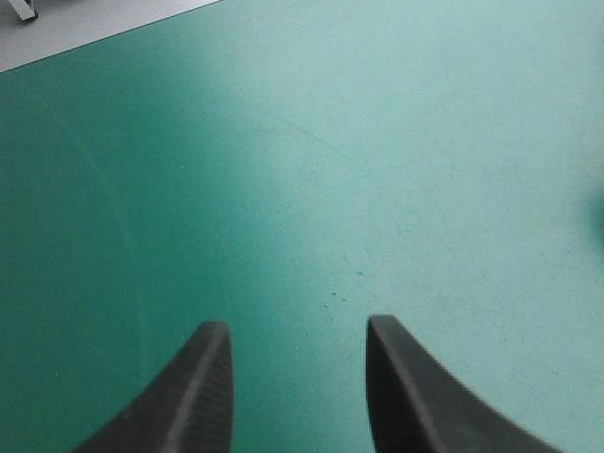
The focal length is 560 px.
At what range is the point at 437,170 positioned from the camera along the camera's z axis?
21.31 inches

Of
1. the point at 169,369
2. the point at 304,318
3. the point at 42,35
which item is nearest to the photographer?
the point at 169,369

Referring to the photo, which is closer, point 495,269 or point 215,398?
point 215,398

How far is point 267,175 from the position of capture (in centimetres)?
56.5

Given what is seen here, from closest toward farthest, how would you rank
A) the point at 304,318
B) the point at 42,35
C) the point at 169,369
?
1. the point at 169,369
2. the point at 304,318
3. the point at 42,35

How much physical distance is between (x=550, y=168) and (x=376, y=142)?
163 millimetres

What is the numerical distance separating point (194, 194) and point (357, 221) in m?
0.168

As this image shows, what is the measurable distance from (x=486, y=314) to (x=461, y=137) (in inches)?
7.33

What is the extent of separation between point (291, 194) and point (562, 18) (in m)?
0.363

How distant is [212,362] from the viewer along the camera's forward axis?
0.322 ft

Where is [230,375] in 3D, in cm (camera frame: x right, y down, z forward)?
(-1.5, 3.1, 11.8)

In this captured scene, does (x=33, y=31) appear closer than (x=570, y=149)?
No

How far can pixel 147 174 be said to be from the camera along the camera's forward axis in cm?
58.6

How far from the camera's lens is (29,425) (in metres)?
0.466

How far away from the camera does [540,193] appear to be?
51.4cm

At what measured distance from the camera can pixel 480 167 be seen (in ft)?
1.761

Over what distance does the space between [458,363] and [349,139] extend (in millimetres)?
247

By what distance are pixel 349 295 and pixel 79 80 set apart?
43.4 cm

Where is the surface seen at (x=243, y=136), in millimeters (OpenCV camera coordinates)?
(-63, -97, 596)

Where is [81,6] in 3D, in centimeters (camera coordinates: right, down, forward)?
(-93.5, -93.8, 235.3)

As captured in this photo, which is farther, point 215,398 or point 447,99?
point 447,99

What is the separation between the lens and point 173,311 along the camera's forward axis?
501 millimetres

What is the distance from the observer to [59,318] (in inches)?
20.17
